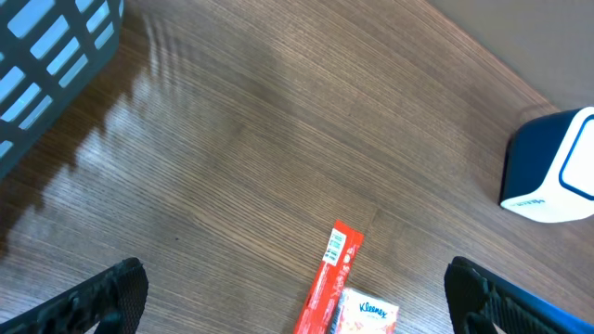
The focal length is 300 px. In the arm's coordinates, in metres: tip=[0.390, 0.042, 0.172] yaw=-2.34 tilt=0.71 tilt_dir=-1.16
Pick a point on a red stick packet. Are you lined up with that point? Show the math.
Red stick packet: pixel (345, 241)
Going straight down, the gripper lands at: (232, 242)
Offset right in the picture ≈ 0.112 m
Offset up in the picture ≈ 0.000 m
Picture right, in the arm's axes = (cos(yaw), sin(yaw)) = (cos(-2.34), sin(-2.34)) = (-0.696, -0.718)
Picture up, in the arm's axes = (-sin(yaw), cos(yaw)) = (0.718, -0.696)
Move = offset right · picture right + offset up · picture up = 0.112 · (-0.696, -0.718) + 0.000 · (0.718, -0.696) = (-0.078, -0.080) m
New position = tip + move = (0.390, 0.042) + (-0.078, -0.080) = (0.312, -0.038) m
Distance to move = √((-0.078)² + (-0.080)²) = 0.112 m
Lined up (within 0.02 m)? 0.112 ≥ 0.02, so no
